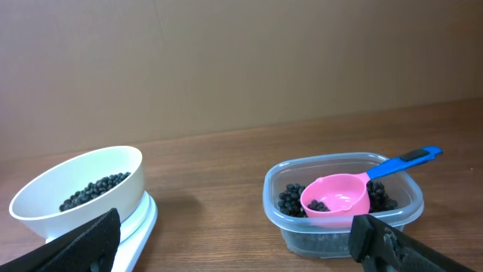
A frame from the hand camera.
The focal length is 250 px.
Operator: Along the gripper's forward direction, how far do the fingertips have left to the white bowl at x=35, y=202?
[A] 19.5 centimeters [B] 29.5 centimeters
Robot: [A] 19.5 centimeters
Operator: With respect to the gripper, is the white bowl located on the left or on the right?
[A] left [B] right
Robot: [A] left
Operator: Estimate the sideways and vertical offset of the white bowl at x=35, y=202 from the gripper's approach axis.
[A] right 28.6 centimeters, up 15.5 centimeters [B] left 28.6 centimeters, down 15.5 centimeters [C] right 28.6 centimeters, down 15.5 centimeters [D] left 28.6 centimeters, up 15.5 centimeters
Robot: [B] left 28.6 centimeters, down 15.5 centimeters
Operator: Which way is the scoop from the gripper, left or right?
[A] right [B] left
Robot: [A] right
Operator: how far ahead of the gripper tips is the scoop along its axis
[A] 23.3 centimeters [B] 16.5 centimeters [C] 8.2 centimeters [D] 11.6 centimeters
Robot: [B] 16.5 centimeters
